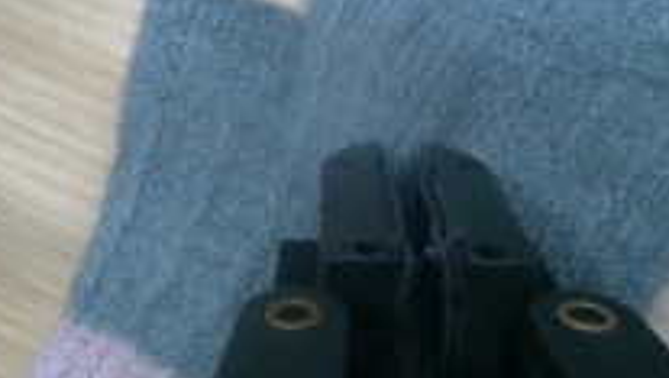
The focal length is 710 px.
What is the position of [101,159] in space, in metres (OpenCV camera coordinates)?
(-0.053, -0.007, 0.160)

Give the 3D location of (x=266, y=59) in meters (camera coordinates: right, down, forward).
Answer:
(-0.011, -0.020, 0.110)

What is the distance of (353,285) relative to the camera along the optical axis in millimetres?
74

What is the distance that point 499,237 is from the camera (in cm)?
7.6

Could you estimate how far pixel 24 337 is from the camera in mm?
146

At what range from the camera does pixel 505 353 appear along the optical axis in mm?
76

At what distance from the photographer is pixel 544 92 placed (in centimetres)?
10.4

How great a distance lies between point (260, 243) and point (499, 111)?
40 mm

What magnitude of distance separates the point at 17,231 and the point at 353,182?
0.329 ft

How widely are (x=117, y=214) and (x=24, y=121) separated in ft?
0.232

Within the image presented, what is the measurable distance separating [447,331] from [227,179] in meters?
0.043

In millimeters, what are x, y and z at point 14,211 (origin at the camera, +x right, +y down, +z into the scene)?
(-72, 5, 157)

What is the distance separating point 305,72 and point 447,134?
0.024m

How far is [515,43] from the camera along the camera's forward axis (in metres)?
0.105

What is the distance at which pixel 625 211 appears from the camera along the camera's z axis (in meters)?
0.102

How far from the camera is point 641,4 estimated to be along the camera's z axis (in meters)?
0.102

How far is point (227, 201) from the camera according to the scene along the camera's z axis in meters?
0.104

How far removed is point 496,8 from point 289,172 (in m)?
0.040
